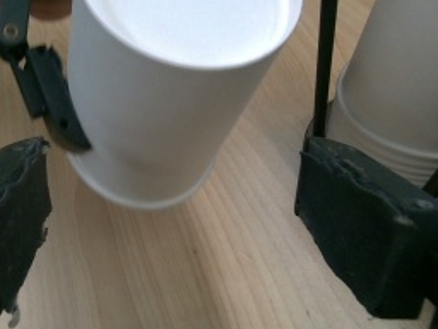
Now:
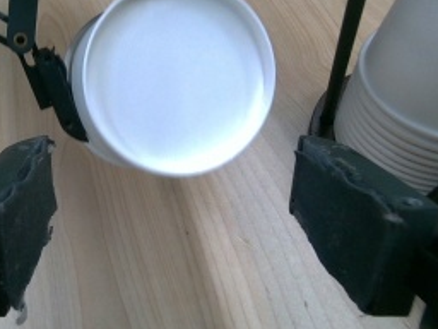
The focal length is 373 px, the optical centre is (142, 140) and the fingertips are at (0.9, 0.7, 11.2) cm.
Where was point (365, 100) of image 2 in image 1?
[347, 125]
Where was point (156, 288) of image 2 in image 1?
[169, 305]
